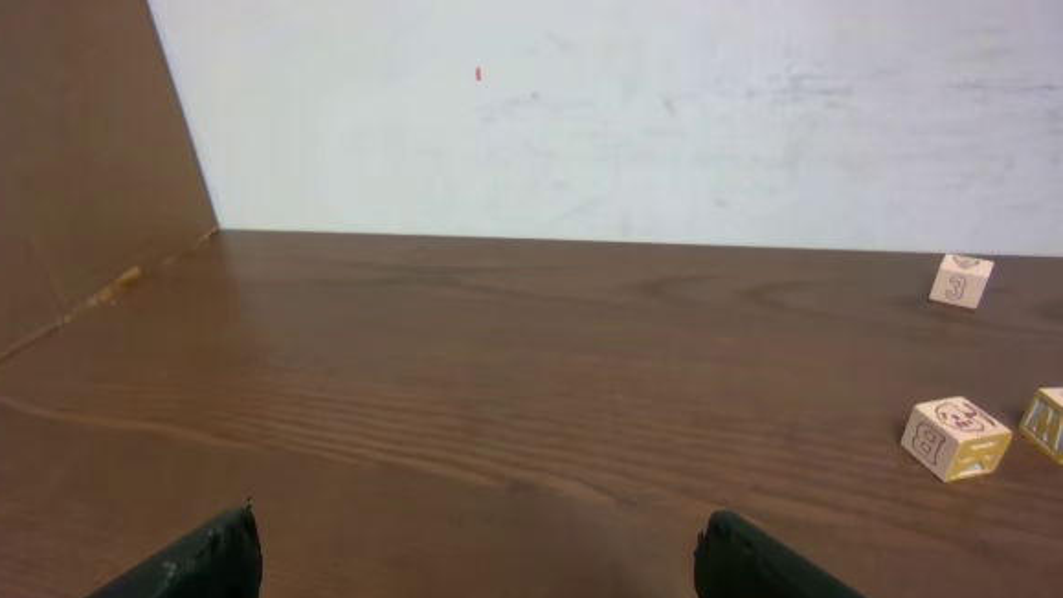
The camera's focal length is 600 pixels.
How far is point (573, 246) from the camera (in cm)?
60.5
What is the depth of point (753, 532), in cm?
8.2
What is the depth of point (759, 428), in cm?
35.6
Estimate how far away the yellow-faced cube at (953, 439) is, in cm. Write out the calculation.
Actual size ~ 4.0 cm
Opposite edges: (932, 470), (977, 407)
Size in the image = sqrt((977 - 932)**2 + (470 - 407)**2) = 77 px
Depth = focal length * actual size / size in the image = 600 * 4.0 / 77 = 31.2 cm
